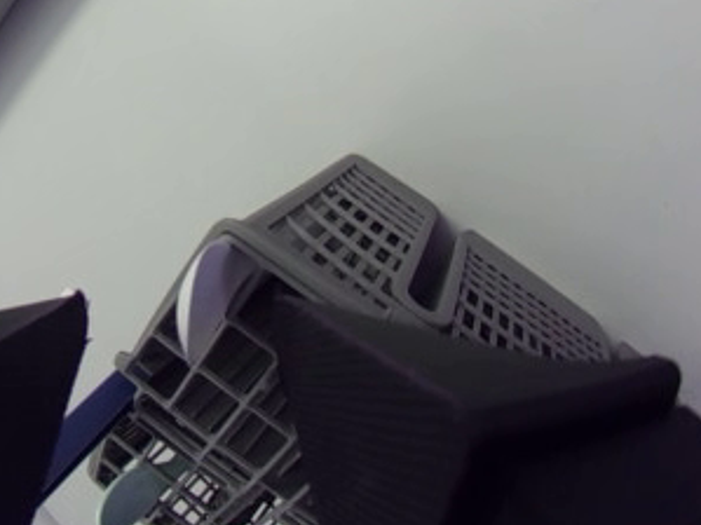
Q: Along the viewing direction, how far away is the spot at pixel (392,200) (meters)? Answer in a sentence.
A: Looking through the camera, the spot at pixel (392,200) is about 0.214 meters away.
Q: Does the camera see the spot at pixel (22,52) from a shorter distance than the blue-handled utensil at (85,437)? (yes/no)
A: No
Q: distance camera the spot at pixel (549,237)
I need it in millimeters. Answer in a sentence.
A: Relative to the camera, the spot at pixel (549,237) sits at a depth of 230 millimeters.
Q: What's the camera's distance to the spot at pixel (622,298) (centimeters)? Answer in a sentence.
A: The spot at pixel (622,298) appears at a camera distance of 23.0 centimeters.
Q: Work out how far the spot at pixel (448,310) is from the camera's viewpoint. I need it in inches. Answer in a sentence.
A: From the lens, the spot at pixel (448,310) is about 6.3 inches away.
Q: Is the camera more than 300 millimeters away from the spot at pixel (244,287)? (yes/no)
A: No
